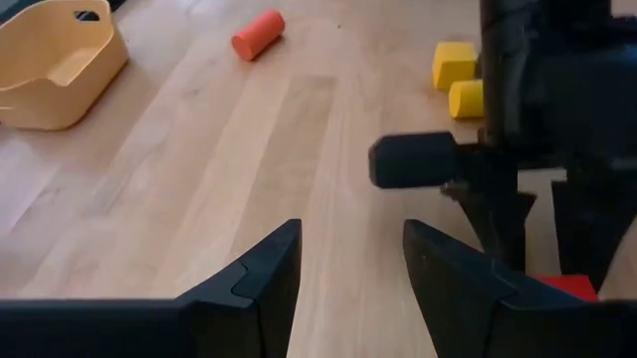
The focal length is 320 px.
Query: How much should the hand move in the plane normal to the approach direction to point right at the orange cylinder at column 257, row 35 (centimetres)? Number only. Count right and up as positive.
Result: [-8, 9]
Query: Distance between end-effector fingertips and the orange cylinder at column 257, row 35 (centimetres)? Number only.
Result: 30
